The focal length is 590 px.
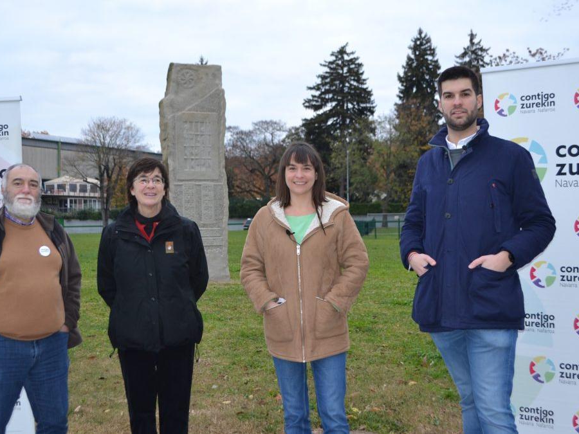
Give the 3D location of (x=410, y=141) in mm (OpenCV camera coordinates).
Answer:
(8343, -5261, 41112)

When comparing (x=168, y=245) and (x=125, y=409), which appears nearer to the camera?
(x=168, y=245)

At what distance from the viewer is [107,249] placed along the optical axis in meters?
3.54

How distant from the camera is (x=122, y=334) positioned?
11.1 feet

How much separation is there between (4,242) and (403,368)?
14.3 feet

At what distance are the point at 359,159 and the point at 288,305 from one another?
1656 inches

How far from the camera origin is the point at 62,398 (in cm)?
337

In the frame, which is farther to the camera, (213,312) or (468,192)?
(213,312)

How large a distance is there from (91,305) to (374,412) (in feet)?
20.8

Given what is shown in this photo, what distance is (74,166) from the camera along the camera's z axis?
156ft

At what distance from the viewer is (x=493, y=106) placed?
439cm

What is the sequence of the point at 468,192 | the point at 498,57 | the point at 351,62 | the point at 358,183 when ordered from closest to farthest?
1. the point at 468,192
2. the point at 498,57
3. the point at 358,183
4. the point at 351,62

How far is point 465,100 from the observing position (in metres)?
3.18

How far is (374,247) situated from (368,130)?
2620 centimetres

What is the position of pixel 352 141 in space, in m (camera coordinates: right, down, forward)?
(4.97, -5.92, 46.51)

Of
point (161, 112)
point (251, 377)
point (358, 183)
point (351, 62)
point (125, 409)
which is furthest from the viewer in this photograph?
point (351, 62)

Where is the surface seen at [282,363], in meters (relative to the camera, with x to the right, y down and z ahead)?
(-0.04, 0.86, 3.47)

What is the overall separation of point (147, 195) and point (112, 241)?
1.15ft

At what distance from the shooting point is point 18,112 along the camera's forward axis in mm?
4349

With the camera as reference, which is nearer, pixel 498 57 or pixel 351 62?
pixel 498 57

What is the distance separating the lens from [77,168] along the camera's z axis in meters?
48.2

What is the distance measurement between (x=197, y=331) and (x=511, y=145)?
2.06 m

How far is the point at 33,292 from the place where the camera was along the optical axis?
317 cm
